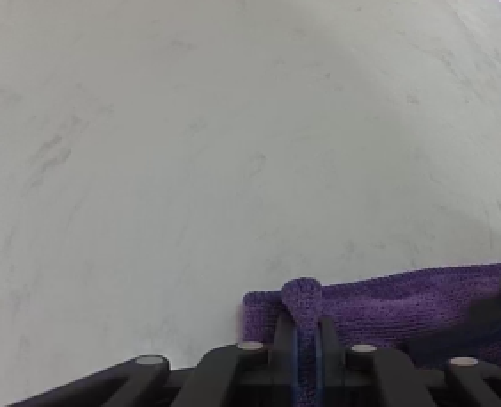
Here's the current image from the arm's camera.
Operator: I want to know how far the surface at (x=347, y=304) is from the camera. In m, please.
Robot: 0.170 m from the camera.
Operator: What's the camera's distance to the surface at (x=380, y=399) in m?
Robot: Maybe 0.079 m.
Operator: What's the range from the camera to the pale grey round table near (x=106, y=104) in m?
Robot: Roughly 0.218 m.
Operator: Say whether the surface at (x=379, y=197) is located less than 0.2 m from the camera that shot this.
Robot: No.
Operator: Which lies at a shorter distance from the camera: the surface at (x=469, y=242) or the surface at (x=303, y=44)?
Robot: The surface at (x=469, y=242) is nearer the lens.
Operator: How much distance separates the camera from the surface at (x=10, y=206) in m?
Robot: Looks like 0.174 m.
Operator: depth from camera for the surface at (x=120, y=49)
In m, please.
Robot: Somewhere near 0.243 m.
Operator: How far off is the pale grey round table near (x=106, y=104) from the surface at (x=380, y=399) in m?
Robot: About 0.189 m apart.
